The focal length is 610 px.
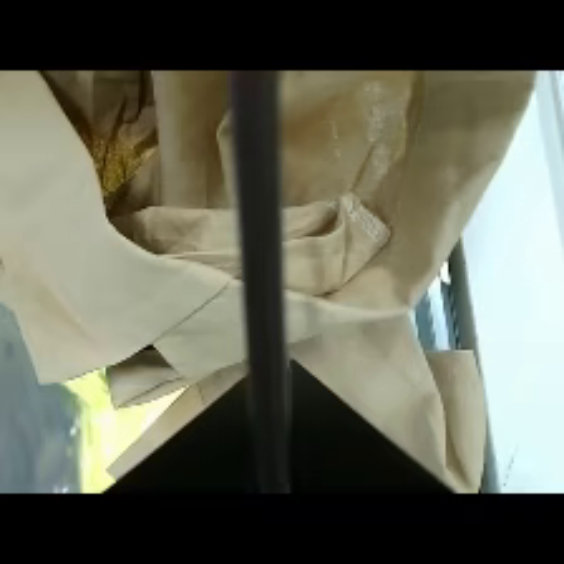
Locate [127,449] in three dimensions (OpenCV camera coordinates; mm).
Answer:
(-61, 71, 272)

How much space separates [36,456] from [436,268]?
7.94 inches

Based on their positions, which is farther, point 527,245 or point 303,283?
point 527,245

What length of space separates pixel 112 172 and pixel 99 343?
0.08 metres

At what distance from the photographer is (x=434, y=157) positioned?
20.9cm

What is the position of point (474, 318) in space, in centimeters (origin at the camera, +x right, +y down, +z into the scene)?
(11.0, 1.4, 31.3)

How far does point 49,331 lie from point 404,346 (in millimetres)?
149

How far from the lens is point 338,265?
0.21 m

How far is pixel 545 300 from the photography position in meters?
0.32

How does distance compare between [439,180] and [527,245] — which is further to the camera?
[527,245]

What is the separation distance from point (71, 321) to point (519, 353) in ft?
0.76

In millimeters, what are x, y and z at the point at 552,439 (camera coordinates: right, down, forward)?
(152, 78, 318)

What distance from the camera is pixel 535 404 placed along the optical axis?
31.7 centimetres

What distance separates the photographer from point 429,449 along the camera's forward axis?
258mm

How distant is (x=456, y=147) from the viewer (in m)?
0.20

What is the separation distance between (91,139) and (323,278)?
0.356 feet

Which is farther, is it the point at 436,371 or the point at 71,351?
the point at 436,371

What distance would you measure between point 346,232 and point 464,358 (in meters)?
0.10

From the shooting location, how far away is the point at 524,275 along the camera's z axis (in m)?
0.32

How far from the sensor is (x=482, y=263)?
0.32m

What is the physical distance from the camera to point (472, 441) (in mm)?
269
